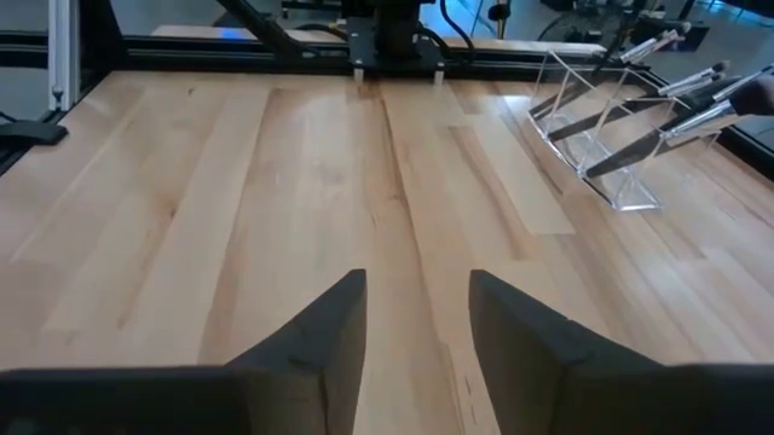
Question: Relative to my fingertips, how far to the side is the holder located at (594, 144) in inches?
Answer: 7.7 right

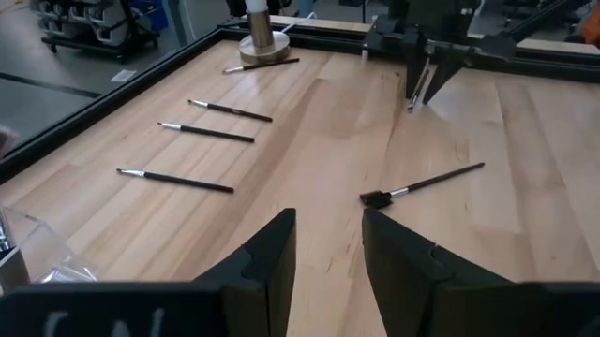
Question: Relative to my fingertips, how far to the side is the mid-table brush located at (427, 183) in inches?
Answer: 4.7 right

